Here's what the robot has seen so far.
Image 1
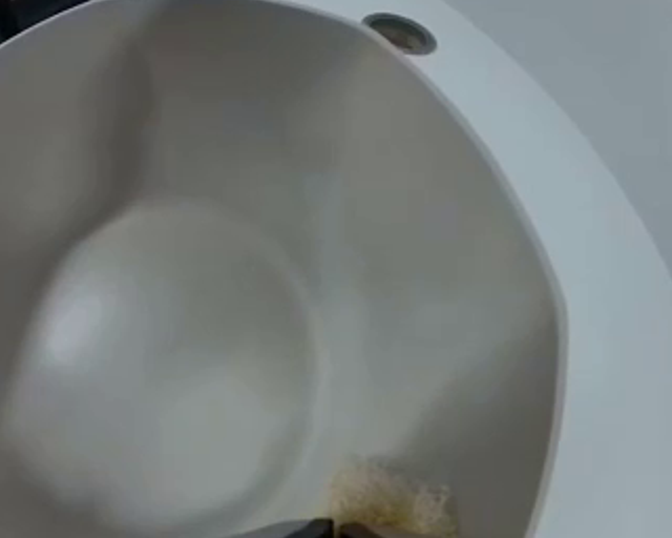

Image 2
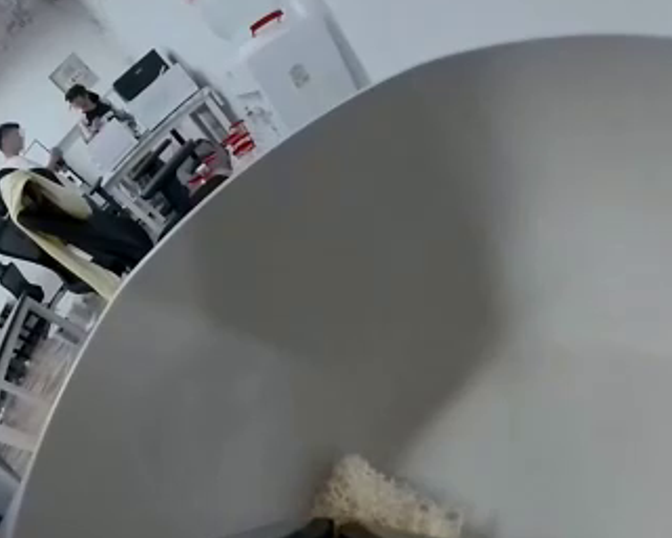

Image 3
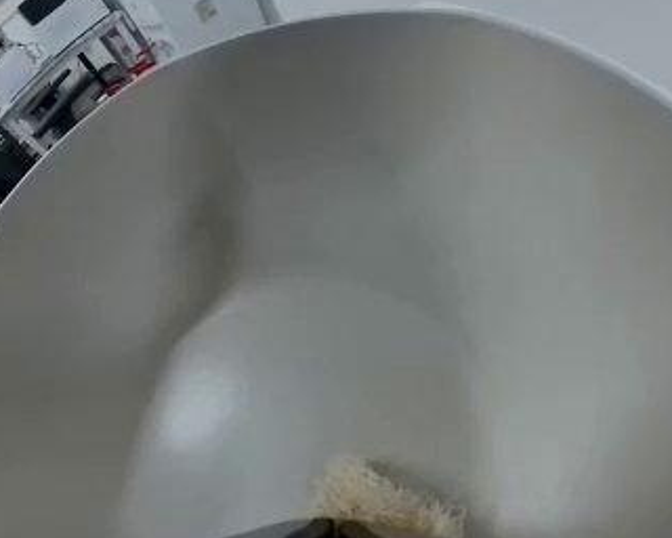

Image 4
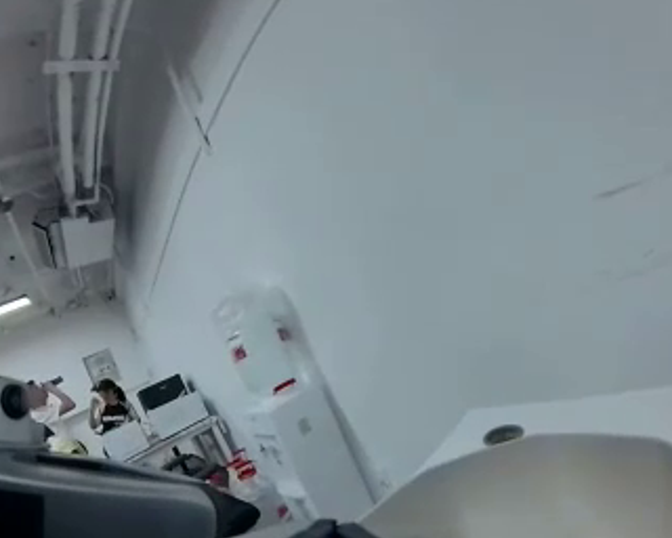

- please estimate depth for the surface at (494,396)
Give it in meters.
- The depth is 0.819 m.
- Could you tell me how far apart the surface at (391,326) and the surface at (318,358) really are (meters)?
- approx 0.448 m
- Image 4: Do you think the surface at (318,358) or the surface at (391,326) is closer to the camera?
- Going with the surface at (391,326).
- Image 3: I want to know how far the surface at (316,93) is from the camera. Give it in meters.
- Approximately 0.133 m.
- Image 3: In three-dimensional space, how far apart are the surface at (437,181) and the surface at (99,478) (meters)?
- I'd say 0.213 m.
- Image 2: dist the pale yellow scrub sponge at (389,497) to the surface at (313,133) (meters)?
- 0.134 m or so.
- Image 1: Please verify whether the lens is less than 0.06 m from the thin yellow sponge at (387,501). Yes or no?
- no
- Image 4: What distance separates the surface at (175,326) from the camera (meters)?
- The surface at (175,326) sits about 2.709 m away.
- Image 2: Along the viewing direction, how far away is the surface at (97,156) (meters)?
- Maybe 2.020 m.
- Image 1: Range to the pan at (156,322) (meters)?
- About 0.150 m.
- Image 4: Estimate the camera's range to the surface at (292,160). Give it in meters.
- 1.268 m or so.
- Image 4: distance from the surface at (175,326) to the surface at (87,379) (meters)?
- About 2.666 m apart.
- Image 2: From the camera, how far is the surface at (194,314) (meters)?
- 0.102 m.
